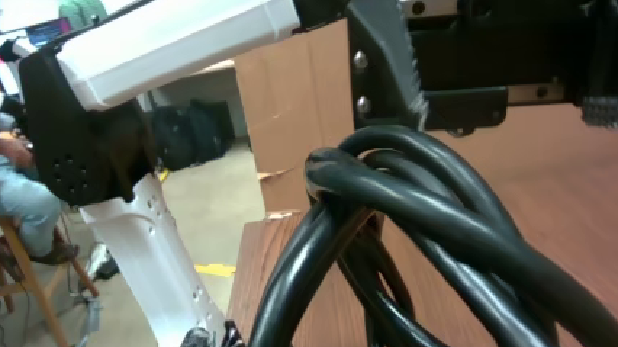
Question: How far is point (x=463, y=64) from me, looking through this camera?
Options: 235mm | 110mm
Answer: 235mm

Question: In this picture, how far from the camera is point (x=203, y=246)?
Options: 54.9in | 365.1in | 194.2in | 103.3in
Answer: 103.3in

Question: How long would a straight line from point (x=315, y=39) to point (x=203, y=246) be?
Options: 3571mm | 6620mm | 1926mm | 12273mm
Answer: 1926mm

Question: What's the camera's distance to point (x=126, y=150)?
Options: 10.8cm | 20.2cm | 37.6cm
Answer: 37.6cm

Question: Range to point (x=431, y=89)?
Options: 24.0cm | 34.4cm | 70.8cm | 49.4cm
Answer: 24.0cm

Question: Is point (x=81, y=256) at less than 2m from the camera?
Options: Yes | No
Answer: No

